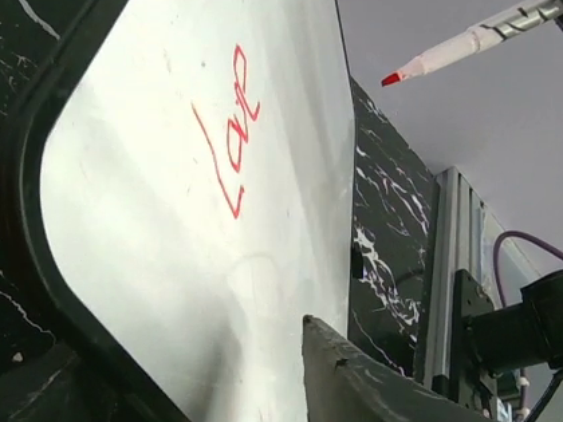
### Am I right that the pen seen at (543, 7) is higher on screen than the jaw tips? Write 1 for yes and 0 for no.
1

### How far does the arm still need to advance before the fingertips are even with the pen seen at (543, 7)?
105 mm

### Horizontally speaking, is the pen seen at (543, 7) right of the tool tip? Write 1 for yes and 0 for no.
1

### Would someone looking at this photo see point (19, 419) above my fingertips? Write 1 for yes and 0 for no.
0

